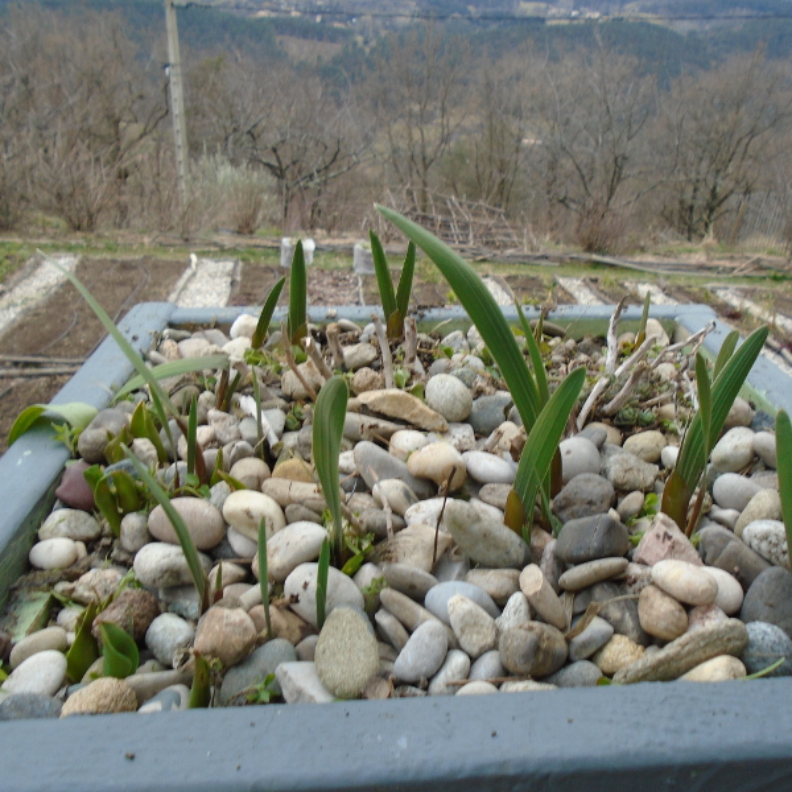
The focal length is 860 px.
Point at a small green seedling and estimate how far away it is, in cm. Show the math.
Position in the image: (387, 287)
Edges: (374, 231), (397, 337)
Size in the image = √((397 - 374)² + (337 - 231)²) = 108 px
Physical size ≈ 9.2 cm
Depth = focal length · physical size / size in the image = 860 · 9.2 / 108 = 73.3 cm
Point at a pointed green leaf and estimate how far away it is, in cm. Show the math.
Position in the image: (479, 316)
Edges: (376, 205), (537, 411)
Size in the image = √((537 - 376)² + (411 - 205)²) = 261 px
Physical size ≈ 14.6 cm
Depth = focal length · physical size / size in the image = 860 · 14.6 / 261 = 48.1 cm
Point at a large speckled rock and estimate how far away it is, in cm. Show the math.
Position in the image: (100, 698)
Edges: (64, 705), (135, 693)
Size in the image = √((135 - 64)² + (705 - 693)²) = 72 px
Physical size ≈ 3.6 cm
Depth = focal length · physical size / size in the image = 860 · 3.6 / 72 = 43.0 cm
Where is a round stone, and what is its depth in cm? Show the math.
Position in the image: (346, 652)
Edges: (345, 697), (347, 606)
Size in the image = √((347 - 345)² + (697 - 606)²) = 91 px
Physical size ≈ 4.7 cm
Depth = focal length · physical size / size in the image = 860 · 4.7 / 91 = 44.4 cm
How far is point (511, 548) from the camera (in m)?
0.51
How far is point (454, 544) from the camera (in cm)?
52.3
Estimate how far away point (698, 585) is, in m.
0.47
